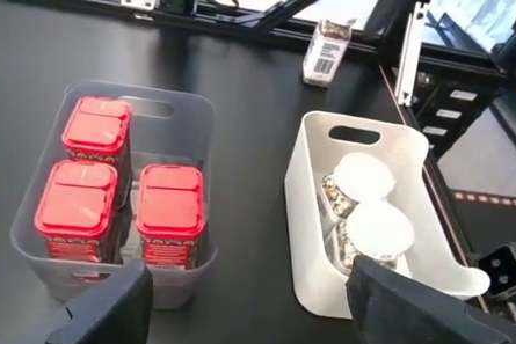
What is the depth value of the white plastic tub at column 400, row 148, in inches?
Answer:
I'd say 16.3 in.
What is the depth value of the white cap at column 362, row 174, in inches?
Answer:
I'd say 11.9 in.
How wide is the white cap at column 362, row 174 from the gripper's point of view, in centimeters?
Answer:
It's about 4.5 cm across.
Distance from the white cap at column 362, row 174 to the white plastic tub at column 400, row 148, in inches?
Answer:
Estimated: 5.8 in.
